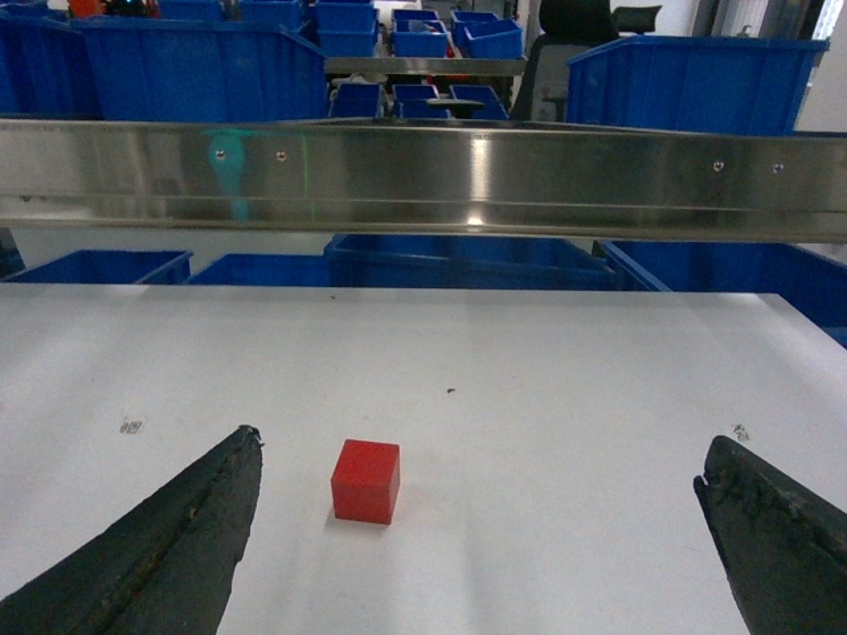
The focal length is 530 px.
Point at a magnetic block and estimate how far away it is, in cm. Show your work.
Location: (367, 480)
Edge pixels: (360, 522), (370, 440)
Size in pixels = √((370 − 360)² + (522 − 440)²) = 83 px
True size ≈ 4.9 cm
Distance from the camera = focal length × true size ÷ size in pixels = 530 × 4.9 ÷ 83 = 31.3 cm
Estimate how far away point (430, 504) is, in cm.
33.8
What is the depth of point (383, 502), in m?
0.313
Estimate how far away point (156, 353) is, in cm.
48.0
